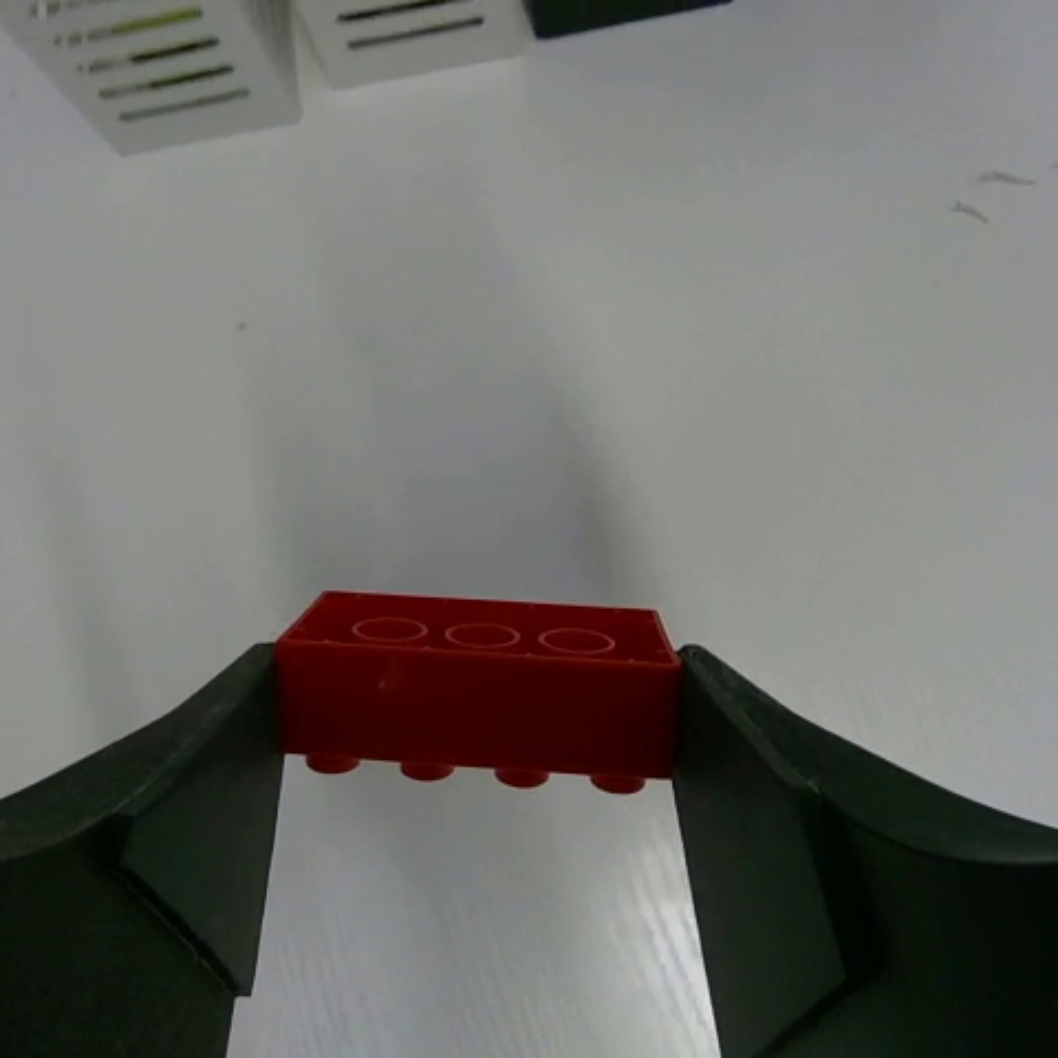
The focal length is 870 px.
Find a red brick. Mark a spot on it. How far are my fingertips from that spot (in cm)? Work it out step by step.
Where the fingertips would meet: at (480, 666), depth ≈ 14.9 cm
Red brick: at (481, 679), depth ≈ 13.2 cm
Forward = object depth - fingertip depth = 13.2 - 14.9 = -1.7 cm
Right of the fingertips ≈ 0.0 cm
Down from the fingertips ≈ 0.0 cm
Distance = sqrt(forward^2 + right^2 + down^2) = sqrt((-1.7)^2 + 0.0^2 + 0.0^2) = 1.7 cm
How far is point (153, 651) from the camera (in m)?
0.302
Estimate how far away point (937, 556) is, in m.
0.278
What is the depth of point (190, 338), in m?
0.321
